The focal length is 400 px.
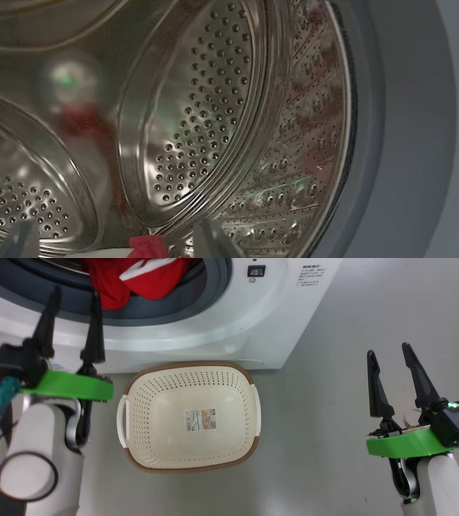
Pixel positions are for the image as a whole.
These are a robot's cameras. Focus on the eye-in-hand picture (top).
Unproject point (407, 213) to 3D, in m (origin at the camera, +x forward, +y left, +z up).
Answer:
(0.203, -0.078, -0.039)

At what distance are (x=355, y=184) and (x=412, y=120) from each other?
0.176 ft

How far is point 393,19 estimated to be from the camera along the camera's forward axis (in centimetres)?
17.6

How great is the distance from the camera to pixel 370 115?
0.219m

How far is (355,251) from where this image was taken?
0.747ft

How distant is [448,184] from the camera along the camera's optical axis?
0.185 metres

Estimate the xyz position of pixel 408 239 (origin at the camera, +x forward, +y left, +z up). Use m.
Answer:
(0.203, -0.079, -0.051)

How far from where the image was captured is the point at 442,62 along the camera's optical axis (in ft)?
0.548

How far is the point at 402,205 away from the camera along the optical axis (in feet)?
0.671

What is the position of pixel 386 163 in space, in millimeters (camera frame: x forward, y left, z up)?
(211, -71, -17)

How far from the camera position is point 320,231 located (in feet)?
0.856

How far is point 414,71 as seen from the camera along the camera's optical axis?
7.17 inches

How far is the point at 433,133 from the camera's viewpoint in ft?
0.609
